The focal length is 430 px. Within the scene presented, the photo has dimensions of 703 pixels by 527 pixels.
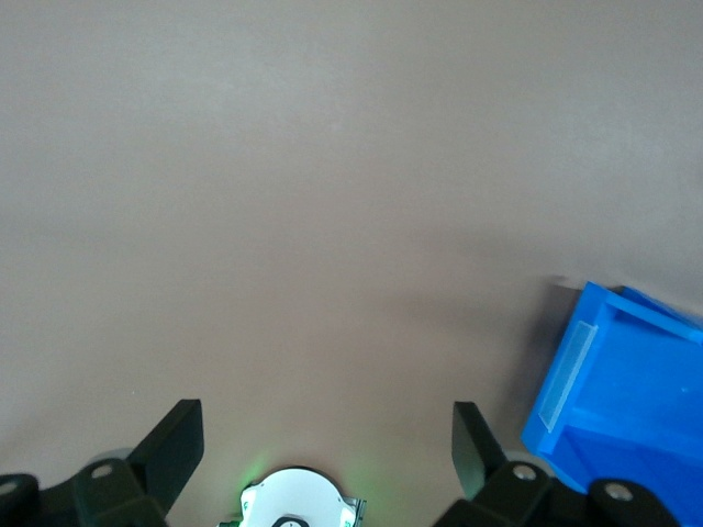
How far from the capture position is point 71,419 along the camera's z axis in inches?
26.60

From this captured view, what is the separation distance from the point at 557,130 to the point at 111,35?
568 millimetres

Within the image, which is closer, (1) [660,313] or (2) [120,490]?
(2) [120,490]

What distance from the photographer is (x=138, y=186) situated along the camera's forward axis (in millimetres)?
575

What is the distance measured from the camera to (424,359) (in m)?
0.607

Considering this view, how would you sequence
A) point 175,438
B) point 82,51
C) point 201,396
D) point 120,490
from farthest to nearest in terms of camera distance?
point 201,396
point 82,51
point 175,438
point 120,490

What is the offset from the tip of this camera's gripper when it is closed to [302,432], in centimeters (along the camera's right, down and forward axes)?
(-7.0, 18.9, 48.7)

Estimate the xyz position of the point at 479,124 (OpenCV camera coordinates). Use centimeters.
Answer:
(15.4, -17.8, 52.4)

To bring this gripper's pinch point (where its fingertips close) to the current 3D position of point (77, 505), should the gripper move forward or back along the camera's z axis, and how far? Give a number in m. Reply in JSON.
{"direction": "back", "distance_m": 0.069}

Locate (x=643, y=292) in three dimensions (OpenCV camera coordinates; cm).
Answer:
(38.1, 3.2, 55.8)

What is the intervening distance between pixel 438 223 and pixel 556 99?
0.203 meters

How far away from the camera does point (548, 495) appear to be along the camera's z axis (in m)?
0.099

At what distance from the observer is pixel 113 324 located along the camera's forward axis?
2.063 ft

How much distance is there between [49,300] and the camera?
627 mm

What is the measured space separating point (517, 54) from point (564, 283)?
0.295 m

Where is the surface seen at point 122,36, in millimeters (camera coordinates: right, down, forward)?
(-292, -291, 530)

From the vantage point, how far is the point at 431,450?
25.34 inches

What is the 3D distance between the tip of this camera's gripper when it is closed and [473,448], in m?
0.062

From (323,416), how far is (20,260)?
0.500 metres

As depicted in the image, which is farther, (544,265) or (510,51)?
(544,265)

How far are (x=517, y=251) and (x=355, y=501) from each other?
0.463 m

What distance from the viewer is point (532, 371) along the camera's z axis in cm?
60.0

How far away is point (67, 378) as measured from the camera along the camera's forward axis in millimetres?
657

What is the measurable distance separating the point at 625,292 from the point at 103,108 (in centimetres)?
72.5

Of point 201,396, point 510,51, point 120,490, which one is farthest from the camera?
point 201,396

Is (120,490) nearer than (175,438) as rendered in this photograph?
Yes

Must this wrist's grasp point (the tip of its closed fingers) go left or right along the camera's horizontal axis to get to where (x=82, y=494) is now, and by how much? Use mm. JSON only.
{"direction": "left", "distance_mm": 52}
